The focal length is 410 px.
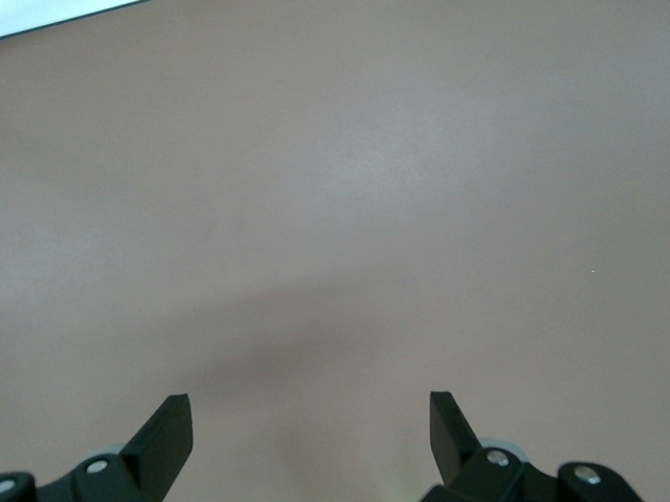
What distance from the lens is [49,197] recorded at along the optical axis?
25.87 inches

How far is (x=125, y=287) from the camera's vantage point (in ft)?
2.203

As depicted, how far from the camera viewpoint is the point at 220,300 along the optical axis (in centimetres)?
67.1

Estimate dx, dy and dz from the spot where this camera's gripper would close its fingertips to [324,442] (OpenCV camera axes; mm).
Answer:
(-13, 267, 527)

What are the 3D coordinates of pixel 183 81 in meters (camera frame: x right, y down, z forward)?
(-0.242, -0.270, 0.633)

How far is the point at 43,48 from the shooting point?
2.073 feet

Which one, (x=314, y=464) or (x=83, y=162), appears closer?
(x=83, y=162)

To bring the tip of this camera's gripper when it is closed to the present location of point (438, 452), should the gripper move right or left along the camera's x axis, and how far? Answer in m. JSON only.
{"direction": "right", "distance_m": 0.045}

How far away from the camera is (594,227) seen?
644 mm

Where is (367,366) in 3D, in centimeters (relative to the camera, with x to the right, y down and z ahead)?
(5.1, 19.1, 67.8)

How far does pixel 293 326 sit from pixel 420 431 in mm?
280

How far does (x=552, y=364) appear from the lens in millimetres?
669

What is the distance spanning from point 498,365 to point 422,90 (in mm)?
463

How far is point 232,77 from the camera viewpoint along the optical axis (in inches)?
24.86

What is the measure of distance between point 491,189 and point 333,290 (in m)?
0.300

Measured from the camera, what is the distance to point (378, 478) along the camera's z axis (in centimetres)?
69.4

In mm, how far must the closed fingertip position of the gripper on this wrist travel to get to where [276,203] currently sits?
515

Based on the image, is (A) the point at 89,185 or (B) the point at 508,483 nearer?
(B) the point at 508,483

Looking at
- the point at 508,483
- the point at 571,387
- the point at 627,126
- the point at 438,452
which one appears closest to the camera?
the point at 508,483

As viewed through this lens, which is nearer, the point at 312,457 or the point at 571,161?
the point at 571,161

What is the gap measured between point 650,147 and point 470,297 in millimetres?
364

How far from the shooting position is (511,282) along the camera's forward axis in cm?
65.7

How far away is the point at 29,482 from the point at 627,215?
0.773 metres

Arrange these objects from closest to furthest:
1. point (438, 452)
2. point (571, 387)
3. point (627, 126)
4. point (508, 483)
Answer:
point (508, 483) → point (438, 452) → point (627, 126) → point (571, 387)

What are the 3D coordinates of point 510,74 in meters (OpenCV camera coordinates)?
(0.267, -0.276, 0.622)

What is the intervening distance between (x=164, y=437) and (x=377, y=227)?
546 millimetres

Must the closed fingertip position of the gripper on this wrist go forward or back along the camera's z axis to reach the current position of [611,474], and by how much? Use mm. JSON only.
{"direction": "back", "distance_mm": 69}
